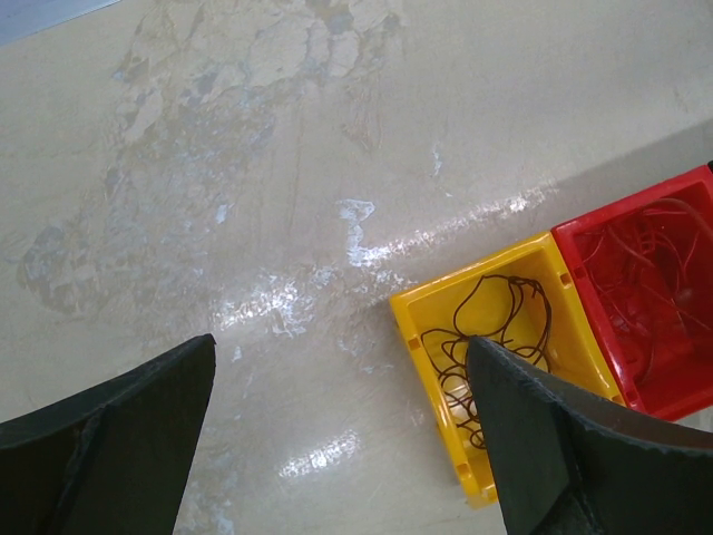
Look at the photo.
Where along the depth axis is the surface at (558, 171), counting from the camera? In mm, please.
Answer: 373
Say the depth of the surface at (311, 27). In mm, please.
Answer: 374
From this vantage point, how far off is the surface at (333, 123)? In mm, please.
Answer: 371
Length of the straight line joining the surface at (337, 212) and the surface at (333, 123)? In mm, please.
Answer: 77
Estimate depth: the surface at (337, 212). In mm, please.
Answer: 368
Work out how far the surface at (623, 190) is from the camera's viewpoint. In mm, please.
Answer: 374
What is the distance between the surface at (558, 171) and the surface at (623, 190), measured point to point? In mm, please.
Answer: 59
